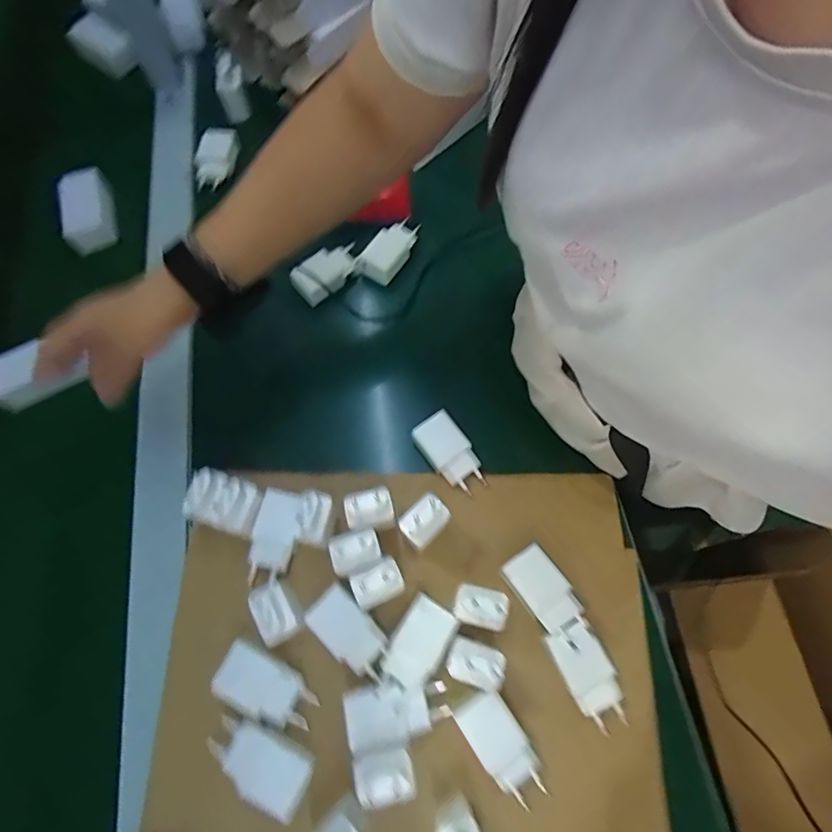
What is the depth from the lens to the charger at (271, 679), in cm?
38.3
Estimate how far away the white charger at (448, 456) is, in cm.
45.3
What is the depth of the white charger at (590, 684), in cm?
38.2
